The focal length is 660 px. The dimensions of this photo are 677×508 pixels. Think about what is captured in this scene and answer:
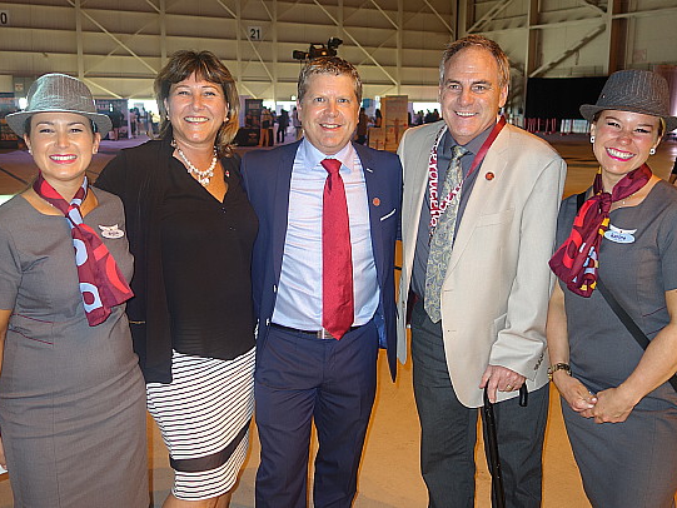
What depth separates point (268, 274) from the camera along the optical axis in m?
2.36

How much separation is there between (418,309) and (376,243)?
0.30 m

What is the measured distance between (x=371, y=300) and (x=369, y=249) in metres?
0.20

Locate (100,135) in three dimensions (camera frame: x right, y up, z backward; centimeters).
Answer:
(-75, 37, -208)

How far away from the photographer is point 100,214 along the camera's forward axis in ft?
6.44

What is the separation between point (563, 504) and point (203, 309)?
187 cm

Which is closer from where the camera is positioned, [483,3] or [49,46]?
[49,46]

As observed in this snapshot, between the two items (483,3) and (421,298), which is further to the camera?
(483,3)

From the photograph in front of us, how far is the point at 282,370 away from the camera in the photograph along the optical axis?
2.37 meters

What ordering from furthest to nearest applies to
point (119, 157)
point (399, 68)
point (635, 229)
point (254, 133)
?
point (399, 68) > point (254, 133) > point (119, 157) > point (635, 229)

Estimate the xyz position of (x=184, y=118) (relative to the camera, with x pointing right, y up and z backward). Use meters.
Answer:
(-0.52, 0.46, -2.23)

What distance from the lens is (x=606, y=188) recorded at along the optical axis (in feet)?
6.63

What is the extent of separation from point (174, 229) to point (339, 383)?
0.82 m

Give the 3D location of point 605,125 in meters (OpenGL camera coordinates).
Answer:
(0.81, 0.39, -2.00)

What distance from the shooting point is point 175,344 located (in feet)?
7.15

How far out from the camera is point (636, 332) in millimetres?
1908

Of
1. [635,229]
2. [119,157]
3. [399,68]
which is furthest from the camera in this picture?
[399,68]

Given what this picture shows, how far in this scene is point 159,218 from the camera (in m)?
2.11

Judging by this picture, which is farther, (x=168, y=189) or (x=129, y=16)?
(x=129, y=16)

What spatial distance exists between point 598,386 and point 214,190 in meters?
1.40

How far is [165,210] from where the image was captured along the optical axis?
7.00 ft

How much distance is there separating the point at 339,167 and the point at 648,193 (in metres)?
1.00

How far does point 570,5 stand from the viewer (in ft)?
82.2
